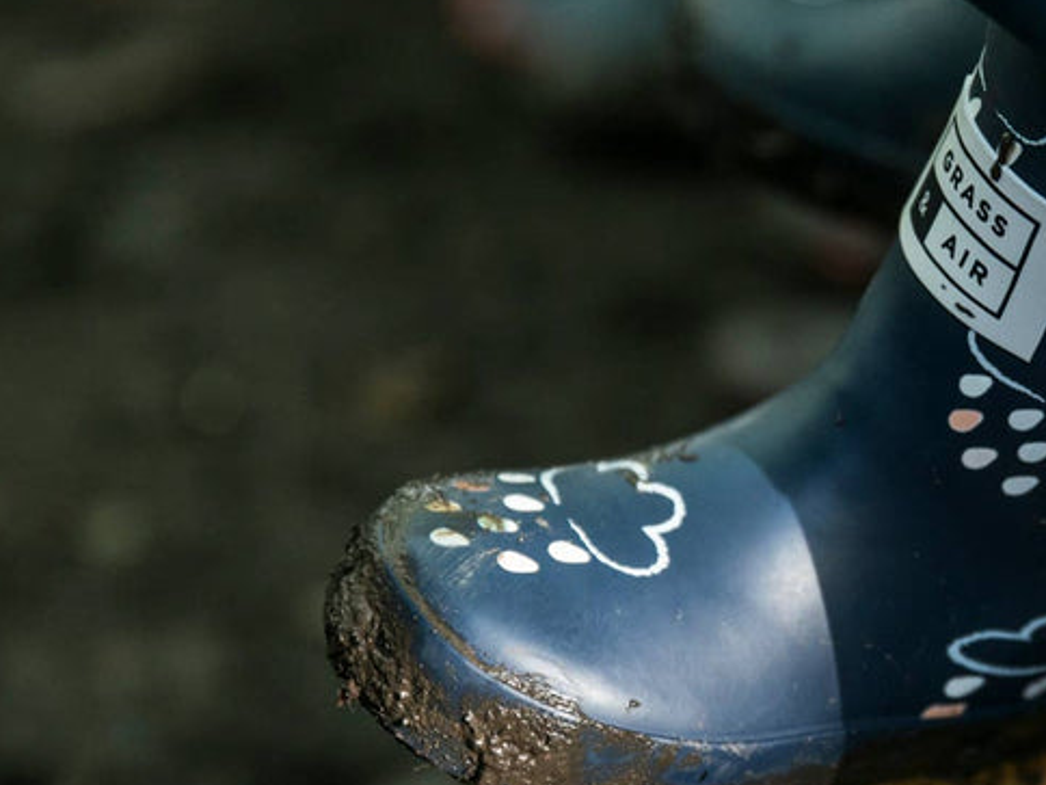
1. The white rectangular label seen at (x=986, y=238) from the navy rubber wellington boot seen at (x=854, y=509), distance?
7.0 cm
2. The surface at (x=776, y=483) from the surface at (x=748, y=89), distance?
27.2 cm
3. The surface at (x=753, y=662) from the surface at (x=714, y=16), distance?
33.4 cm
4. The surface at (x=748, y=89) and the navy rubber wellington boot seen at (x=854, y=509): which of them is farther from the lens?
The surface at (x=748, y=89)
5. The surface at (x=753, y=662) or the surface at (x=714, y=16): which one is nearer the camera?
The surface at (x=753, y=662)
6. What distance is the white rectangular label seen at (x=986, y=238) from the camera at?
70.7 cm
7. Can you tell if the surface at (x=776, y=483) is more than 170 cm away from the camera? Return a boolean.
False
